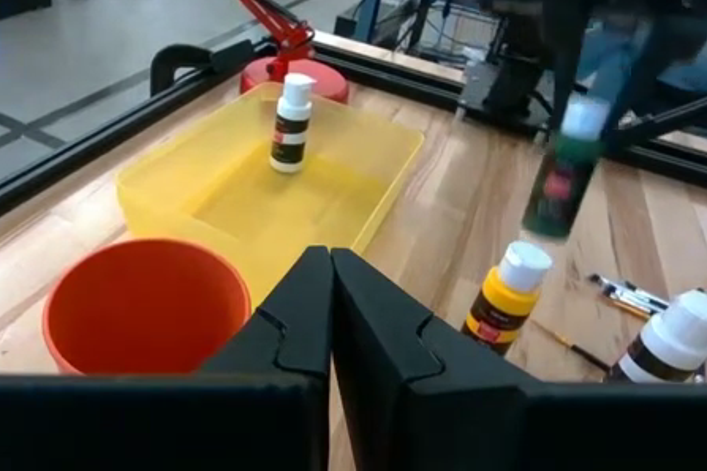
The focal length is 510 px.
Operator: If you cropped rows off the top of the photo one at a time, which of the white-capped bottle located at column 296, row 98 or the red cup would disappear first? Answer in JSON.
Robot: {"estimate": "the white-capped bottle"}
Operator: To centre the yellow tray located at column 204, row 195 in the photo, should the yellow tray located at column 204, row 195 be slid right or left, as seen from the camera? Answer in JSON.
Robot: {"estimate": "right"}
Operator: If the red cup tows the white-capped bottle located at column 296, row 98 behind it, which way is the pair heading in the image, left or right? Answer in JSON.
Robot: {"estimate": "left"}
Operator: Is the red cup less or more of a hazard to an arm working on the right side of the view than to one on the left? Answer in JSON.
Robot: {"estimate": "less"}
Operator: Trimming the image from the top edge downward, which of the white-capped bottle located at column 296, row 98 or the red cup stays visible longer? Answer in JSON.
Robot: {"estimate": "the red cup"}
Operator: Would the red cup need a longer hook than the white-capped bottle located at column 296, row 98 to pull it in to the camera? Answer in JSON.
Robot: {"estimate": "no"}
